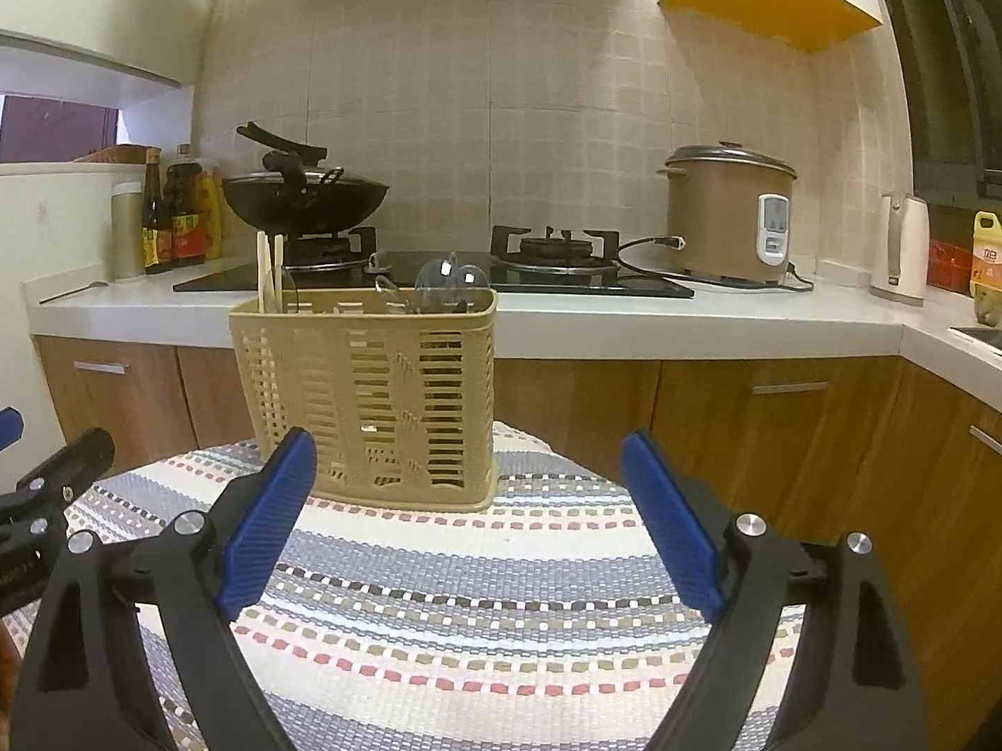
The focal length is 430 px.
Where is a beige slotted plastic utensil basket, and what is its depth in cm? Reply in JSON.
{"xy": [390, 391], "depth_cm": 26.5}
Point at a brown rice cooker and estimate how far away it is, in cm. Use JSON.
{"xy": [729, 195], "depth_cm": 62.9}
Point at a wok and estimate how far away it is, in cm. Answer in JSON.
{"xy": [293, 195], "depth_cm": 58.4}
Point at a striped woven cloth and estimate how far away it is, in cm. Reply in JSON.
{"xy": [518, 638], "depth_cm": 18.2}
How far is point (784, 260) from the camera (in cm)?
63.0
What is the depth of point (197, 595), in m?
0.047
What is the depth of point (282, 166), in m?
0.408
